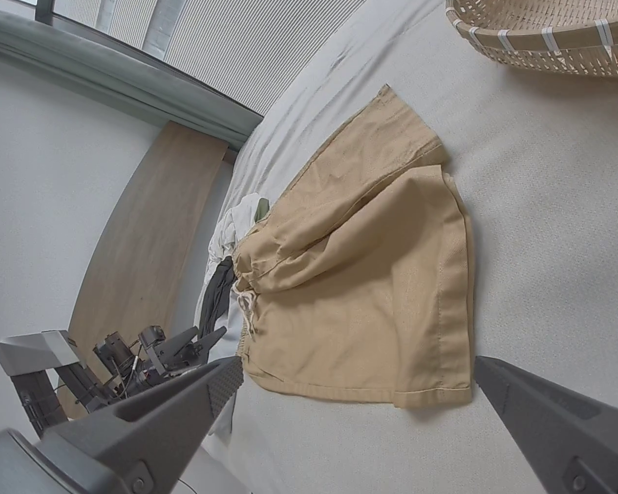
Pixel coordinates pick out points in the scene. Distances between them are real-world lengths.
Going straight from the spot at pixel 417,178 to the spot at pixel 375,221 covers 5.8 cm.
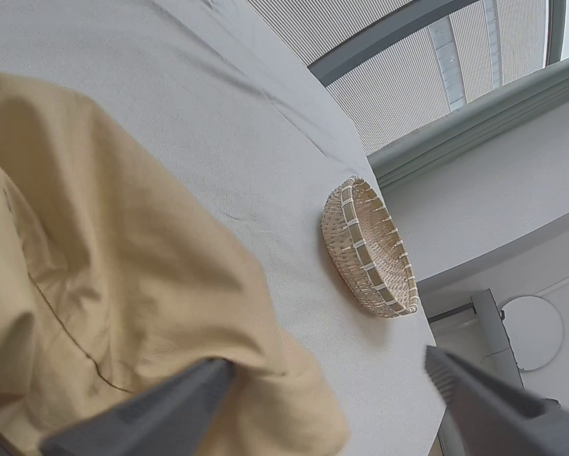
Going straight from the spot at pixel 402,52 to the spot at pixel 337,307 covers 131.6 cm.
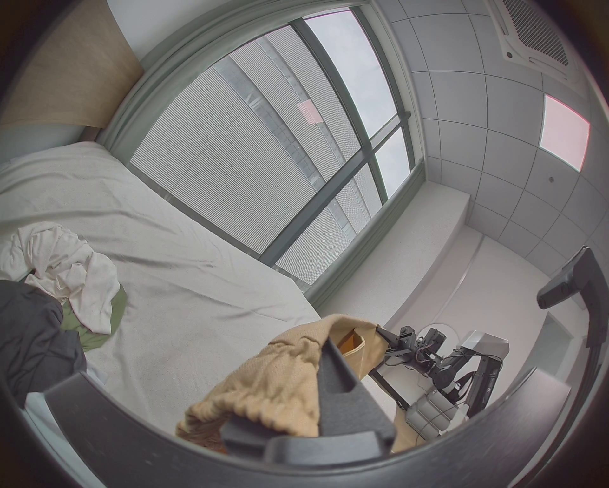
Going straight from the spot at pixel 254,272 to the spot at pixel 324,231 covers 90.1 cm.
